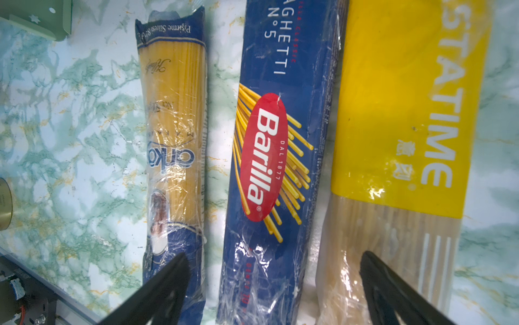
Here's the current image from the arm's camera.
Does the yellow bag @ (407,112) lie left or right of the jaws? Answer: right
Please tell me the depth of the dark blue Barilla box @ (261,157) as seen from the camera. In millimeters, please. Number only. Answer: 126
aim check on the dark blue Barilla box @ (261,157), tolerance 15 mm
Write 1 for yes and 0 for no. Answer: 0
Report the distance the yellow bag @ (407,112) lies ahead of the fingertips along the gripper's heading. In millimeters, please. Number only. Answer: 45
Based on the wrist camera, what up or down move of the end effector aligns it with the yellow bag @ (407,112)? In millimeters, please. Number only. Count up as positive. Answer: +61
